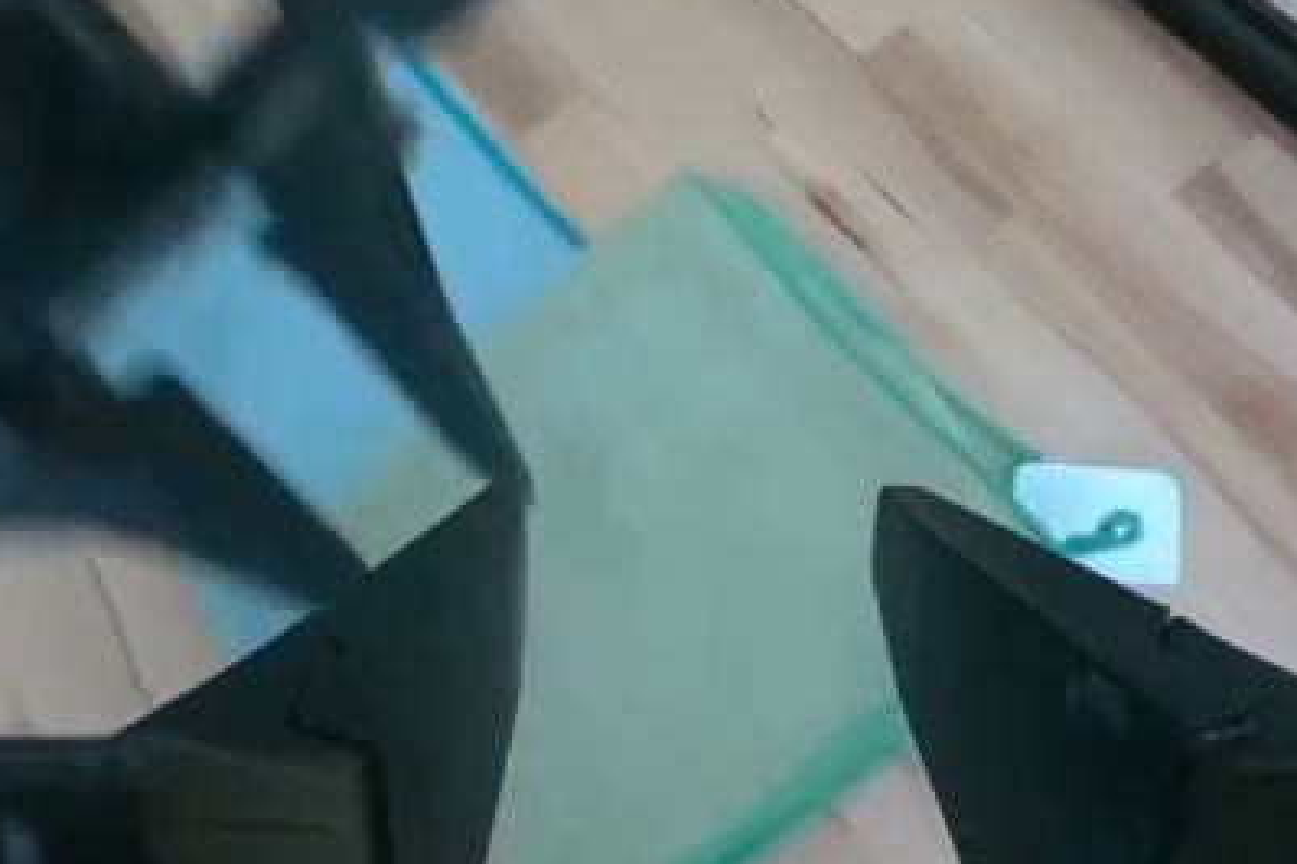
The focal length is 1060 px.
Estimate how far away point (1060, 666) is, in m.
0.070
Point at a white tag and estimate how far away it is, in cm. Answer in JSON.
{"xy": [1086, 500], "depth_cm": 33.8}
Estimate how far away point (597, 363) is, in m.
0.387
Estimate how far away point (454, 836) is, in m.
0.076
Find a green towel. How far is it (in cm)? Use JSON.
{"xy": [721, 405], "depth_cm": 37.3}
